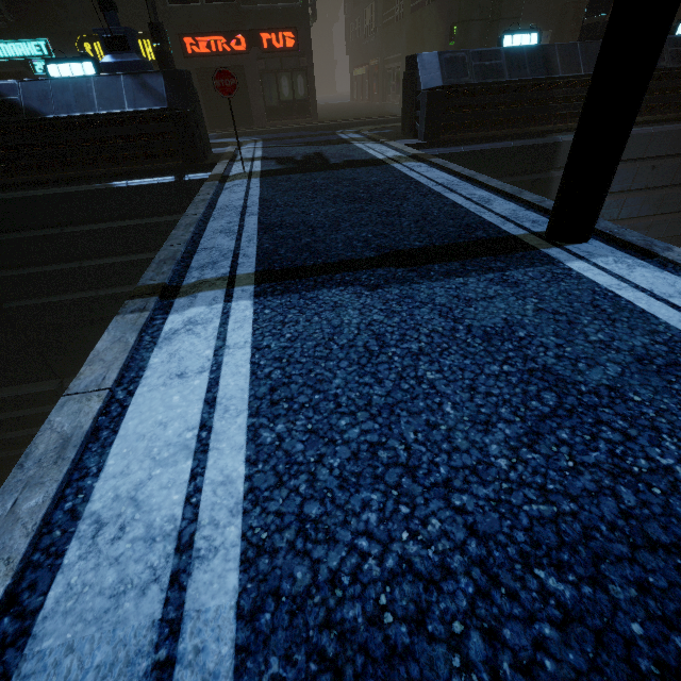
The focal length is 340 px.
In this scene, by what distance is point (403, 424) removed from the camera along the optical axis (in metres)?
1.74

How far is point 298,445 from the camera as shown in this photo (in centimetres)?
168

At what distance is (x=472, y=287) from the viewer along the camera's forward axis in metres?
2.82

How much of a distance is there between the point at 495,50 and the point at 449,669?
41.7 feet

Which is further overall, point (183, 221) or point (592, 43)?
point (592, 43)

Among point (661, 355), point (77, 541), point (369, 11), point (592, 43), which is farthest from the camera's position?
point (369, 11)

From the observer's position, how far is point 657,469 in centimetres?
146

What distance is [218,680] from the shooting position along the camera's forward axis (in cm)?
102

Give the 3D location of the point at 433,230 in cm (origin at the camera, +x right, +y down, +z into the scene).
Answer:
(108, -128, 395)

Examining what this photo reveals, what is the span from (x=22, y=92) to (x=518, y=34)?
1320 cm

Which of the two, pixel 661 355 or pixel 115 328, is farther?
pixel 115 328

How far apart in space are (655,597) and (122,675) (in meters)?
1.71

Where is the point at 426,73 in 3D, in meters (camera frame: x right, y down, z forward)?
(2.32, -7.22, 9.22)

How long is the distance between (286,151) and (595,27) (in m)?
11.7

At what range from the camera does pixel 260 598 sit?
118 cm

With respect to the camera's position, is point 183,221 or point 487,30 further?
point 487,30

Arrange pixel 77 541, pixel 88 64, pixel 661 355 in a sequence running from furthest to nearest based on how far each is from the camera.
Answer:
pixel 88 64
pixel 661 355
pixel 77 541

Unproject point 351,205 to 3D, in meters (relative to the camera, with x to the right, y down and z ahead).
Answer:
(0.16, -1.96, 4.96)

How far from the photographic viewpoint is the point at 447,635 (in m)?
1.07

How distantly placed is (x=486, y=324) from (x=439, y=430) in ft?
3.43

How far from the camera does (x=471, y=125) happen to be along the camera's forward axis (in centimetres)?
977

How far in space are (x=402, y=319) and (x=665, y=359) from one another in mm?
1559

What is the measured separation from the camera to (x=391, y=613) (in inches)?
44.2
